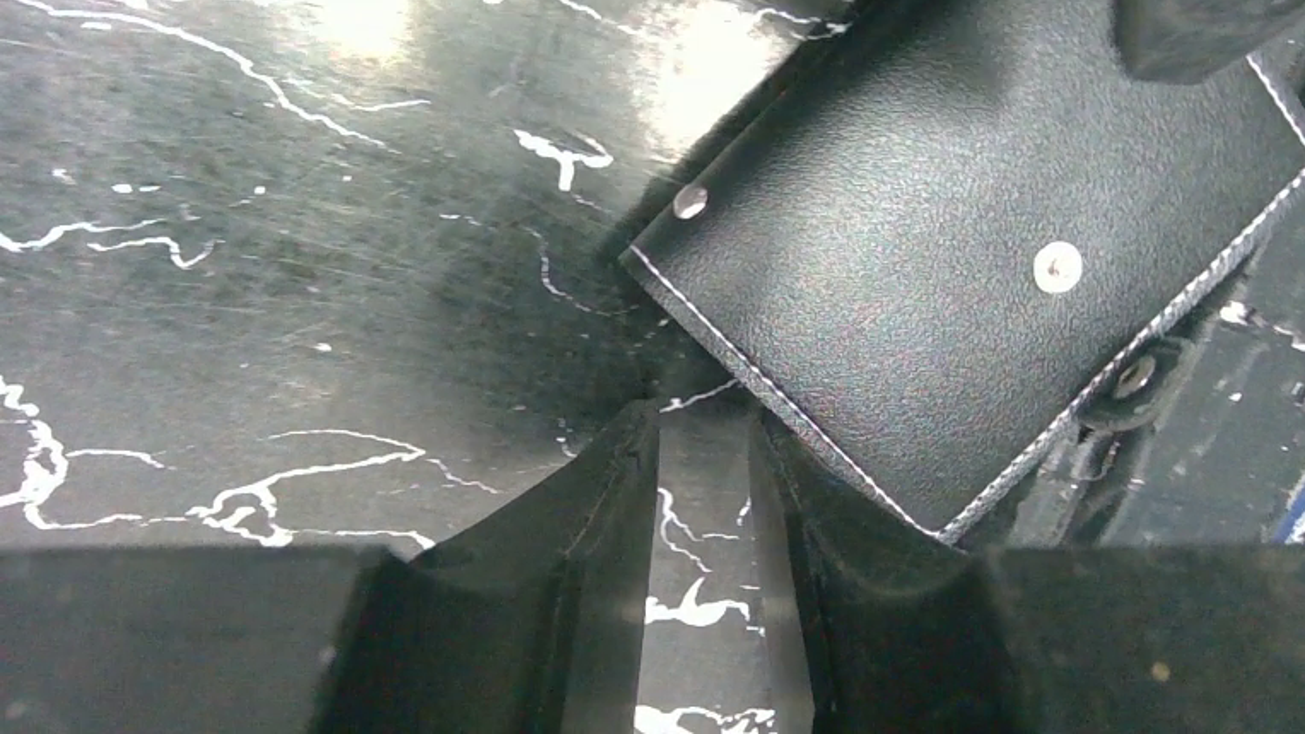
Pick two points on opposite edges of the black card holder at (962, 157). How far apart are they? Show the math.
Physical size ≈ 7.6 cm
Edge pixels: (828, 56), (1133, 350)
Size in the image = √((1133 - 828)² + (350 - 56)²) = 424 px
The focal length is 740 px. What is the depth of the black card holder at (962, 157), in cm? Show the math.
Distance = focal length × physical size / size in the image = 740 × 7.6 / 424 = 13.3 cm
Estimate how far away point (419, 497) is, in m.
0.145
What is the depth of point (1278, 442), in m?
0.205
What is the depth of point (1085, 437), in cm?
20.1
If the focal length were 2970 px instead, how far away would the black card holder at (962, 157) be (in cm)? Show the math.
Distance = focal length × physical size / size in the image = 2970 × 7.6 / 424 = 53.2 cm
